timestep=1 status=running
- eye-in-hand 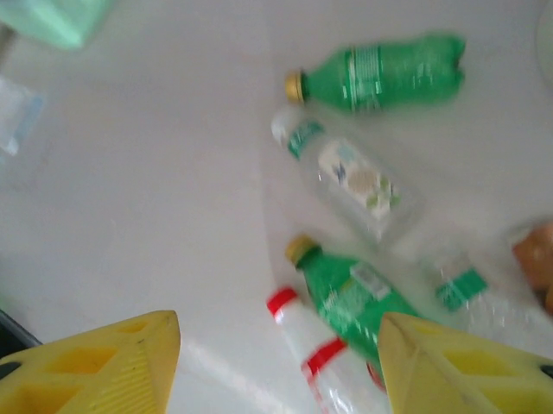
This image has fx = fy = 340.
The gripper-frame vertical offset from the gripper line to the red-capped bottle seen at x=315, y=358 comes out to 15.5 cm down.
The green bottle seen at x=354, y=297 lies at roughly 25.6 cm from the camera.
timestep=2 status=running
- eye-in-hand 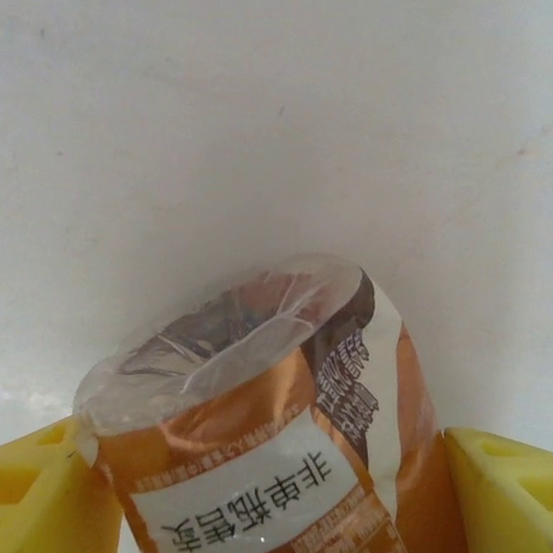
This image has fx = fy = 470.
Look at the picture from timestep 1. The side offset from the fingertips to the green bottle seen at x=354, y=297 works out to 5.8 cm to the right.
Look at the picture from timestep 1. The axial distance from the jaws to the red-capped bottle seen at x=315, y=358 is 11.7 cm.
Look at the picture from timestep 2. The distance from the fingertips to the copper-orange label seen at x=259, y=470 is 2.3 cm.
